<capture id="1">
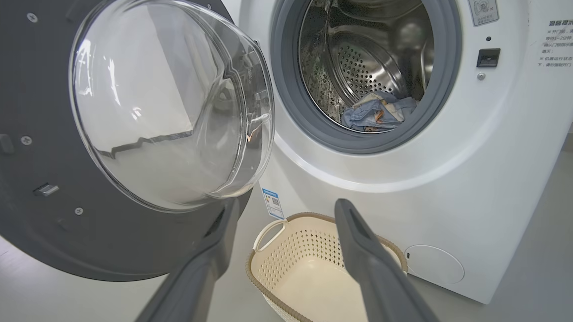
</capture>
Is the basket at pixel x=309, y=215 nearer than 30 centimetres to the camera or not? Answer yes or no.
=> No.
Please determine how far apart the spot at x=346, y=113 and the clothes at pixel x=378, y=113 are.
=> 7.7 centimetres.
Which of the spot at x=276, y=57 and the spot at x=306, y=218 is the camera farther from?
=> The spot at x=306, y=218.
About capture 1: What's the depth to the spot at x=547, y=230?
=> 55.3 centimetres.
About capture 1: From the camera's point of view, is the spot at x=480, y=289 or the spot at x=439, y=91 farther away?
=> The spot at x=480, y=289.
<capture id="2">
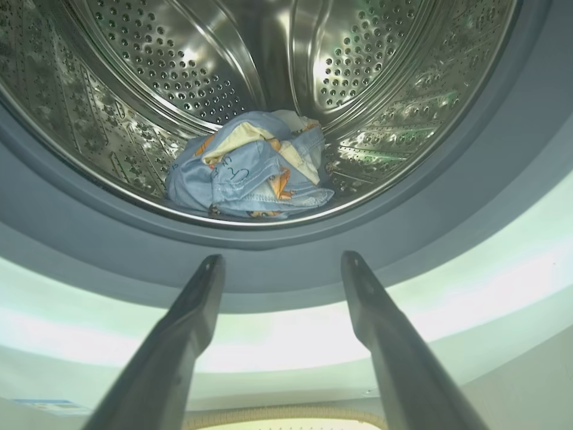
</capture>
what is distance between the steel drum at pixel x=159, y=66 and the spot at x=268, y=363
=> 35.6 centimetres.
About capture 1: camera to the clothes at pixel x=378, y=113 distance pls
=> 50.8 centimetres.
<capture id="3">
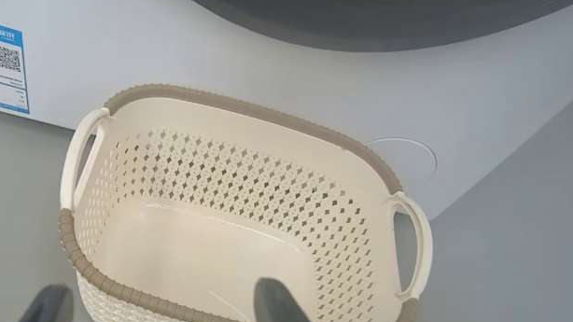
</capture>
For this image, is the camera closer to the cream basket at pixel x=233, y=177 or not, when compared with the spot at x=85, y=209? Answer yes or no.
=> No.
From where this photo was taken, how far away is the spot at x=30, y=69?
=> 41.3 centimetres.
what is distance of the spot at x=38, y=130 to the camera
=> 48.2 centimetres.
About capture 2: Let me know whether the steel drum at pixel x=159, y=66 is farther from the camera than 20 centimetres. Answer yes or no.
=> Yes.
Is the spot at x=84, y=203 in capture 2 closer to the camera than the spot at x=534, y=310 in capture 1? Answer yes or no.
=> Yes.
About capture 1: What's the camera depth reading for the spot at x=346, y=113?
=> 56.3 centimetres.
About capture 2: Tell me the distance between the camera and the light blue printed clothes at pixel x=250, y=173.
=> 25.1 centimetres.
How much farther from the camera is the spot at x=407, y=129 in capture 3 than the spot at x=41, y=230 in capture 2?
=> 32.5 centimetres.
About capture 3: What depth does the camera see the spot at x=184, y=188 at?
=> 48.1 centimetres.
